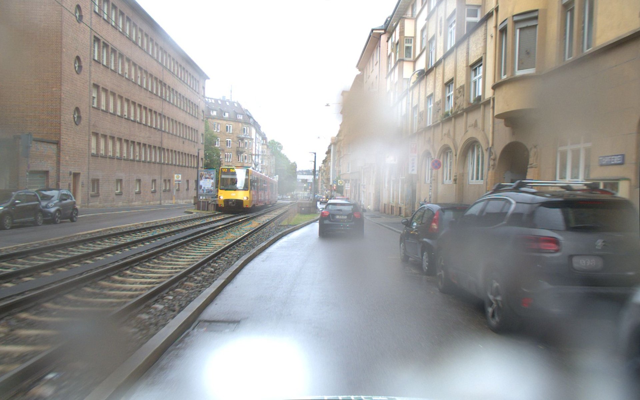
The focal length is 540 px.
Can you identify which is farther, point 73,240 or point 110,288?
point 73,240

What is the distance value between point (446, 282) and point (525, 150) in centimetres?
1111

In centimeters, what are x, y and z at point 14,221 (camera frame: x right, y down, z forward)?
(-1204, 92, 2084)

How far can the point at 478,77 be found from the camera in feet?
76.0

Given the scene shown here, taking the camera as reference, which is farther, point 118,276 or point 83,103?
point 83,103

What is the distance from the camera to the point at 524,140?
1815 centimetres

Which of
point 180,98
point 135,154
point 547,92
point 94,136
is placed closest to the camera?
point 547,92

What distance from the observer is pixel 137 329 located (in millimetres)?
6318

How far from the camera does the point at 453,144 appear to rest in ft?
84.9

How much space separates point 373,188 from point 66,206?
38.7 metres

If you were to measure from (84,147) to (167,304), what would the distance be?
33991 millimetres

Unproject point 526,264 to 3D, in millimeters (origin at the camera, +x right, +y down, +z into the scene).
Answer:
(2217, 715, 5942)

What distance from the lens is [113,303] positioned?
810 centimetres

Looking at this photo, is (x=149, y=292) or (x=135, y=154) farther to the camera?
(x=135, y=154)

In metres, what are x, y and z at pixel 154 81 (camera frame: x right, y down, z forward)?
(-17.27, -11.12, 54.45)

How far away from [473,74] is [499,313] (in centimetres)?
1966

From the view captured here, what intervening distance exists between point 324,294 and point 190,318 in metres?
2.68

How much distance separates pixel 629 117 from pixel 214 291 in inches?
378

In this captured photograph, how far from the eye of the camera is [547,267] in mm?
5756

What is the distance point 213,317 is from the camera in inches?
269

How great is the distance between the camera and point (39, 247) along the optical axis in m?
14.5

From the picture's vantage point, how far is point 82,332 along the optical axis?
628cm

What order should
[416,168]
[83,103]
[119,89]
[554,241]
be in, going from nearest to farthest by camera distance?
[554,241] < [416,168] < [83,103] < [119,89]
